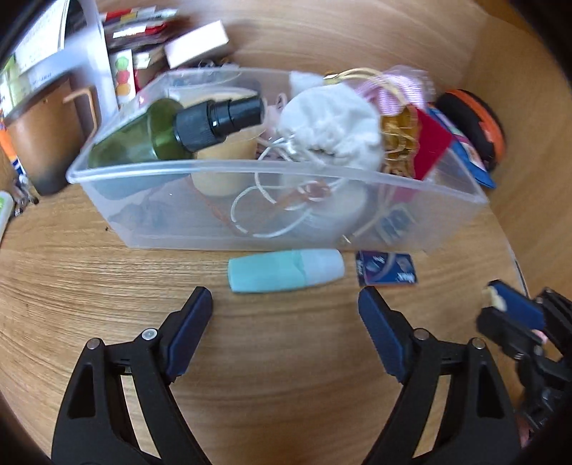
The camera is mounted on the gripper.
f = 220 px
* **d(the small blue packet near [386, 273], the teal tube near [286, 271]):** 7 cm
* **the bin distance from lens:** 8 cm
